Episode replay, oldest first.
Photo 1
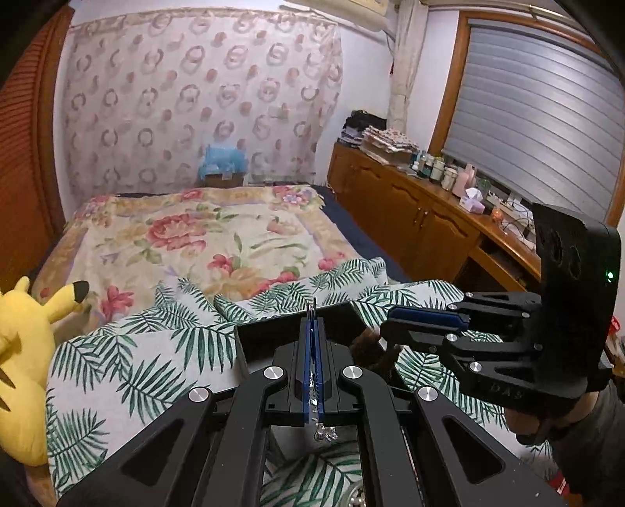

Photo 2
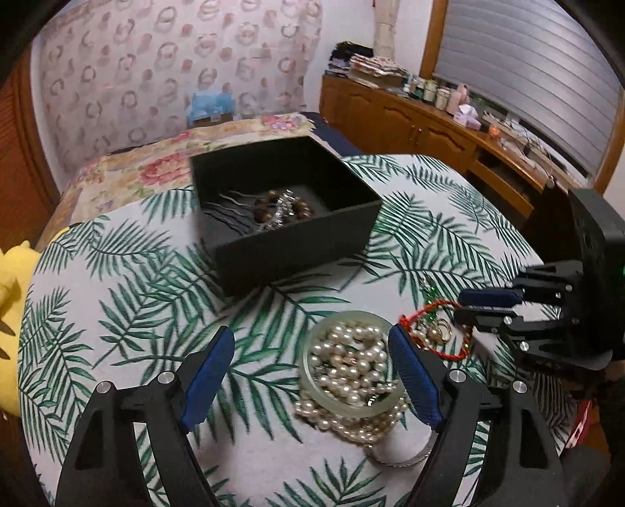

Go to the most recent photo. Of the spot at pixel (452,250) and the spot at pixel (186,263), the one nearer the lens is the spot at pixel (186,263).
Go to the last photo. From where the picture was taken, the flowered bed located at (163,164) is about three feet away.
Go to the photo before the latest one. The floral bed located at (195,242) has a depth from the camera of three feet.
